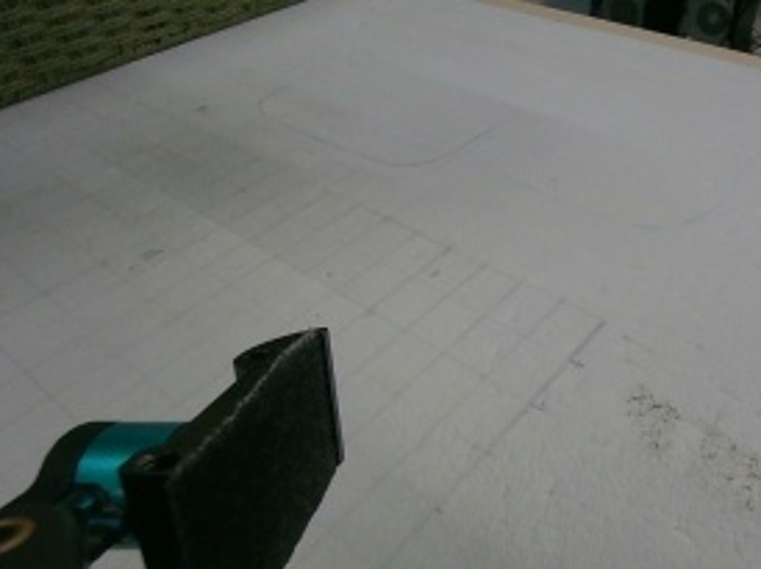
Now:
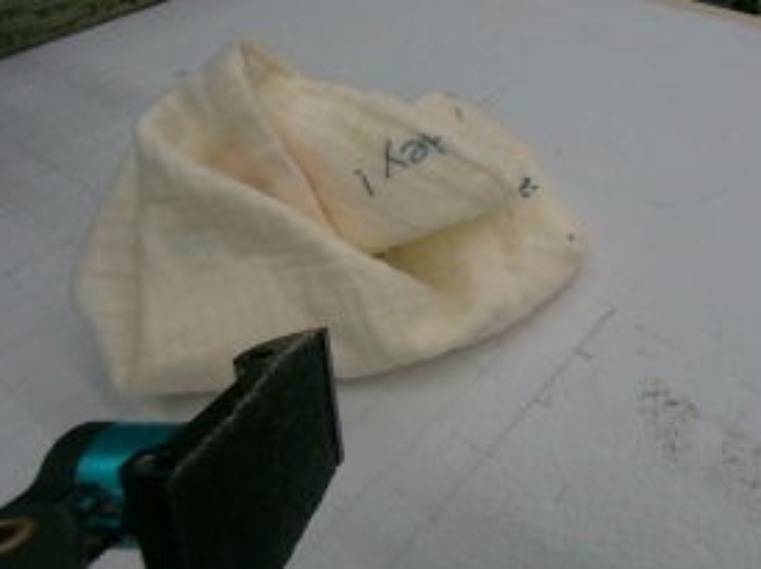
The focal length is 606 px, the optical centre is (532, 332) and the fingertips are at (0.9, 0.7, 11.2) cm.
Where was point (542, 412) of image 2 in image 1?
[538, 414]
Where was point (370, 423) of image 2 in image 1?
[378, 424]
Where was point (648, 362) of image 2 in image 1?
[634, 369]
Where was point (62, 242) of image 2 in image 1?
[96, 264]
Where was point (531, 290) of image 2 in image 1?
[527, 305]
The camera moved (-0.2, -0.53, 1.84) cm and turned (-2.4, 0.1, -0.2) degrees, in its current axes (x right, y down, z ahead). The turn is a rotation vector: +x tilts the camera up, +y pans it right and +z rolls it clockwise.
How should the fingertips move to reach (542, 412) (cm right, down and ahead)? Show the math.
Match in image 1: (538, 414)
Lens distortion: small
With the camera's turn undone = (538, 414) rotated by (2.4, -0.1, 0.2) degrees = (537, 388)
Shift in y = 388 - 412 = -24 px
Pixels from centre = 388 - 332 = 56 px
Depth = (focal length * move down - pixels from centre * move ahead) / shift = (606 * (-0.53) - 56 * 1.84) / (-24) = (-321.18 - 103.04) / (-24) = -424.22 / (-24) = 17.7 cm
Right of the camera = (x - centre x) * depth / focal length = (542 - 532) * 17.7 / 606 = 0.3 cm
Down from the camera = (y - centre y) * depth / focal length = (412 - 332) * 17.7 / 606 = 2.3 cm
Offset = (right, down, depth) - fingertips = (0.3, 2.3, 17.7) - (0.9, 0.7, 11.2) = (-0.6, 1.6, 6.5) cm
Between the fingers? no
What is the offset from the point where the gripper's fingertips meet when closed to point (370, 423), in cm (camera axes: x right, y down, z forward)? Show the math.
Match in image 1: (378, 424)
Lens distortion: small
With the camera's turn undone = (378, 424) rotated by (2.4, -0.1, 0.2) degrees = (377, 398)
Shift in y = 398 - 423 = -25 px
Pixels from centre = 398 - 332 = 66 px
Depth = (focal length * move down - pixels from centre * move ahead) / shift = (606 * (-0.53) - 66 * 1.84) / (-25) = (-321.18 - 121.44) / (-25) = -442.62 / (-25) = 17.7 cm
Right of the camera = (x - centre x) * depth / focal length = (370 - 532) * 17.7 / 606 = -4.7 cm
Down from the camera = (y - centre y) * depth / focal length = (423 - 332) * 17.7 / 606 = 2.7 cm
Offset = (right, down, depth) - fingertips = (-4.7, 2.7, 17.7) - (0.9, 0.7, 11.2) = (-5.6, 2.0, 6.5) cm
Between the fingers? no
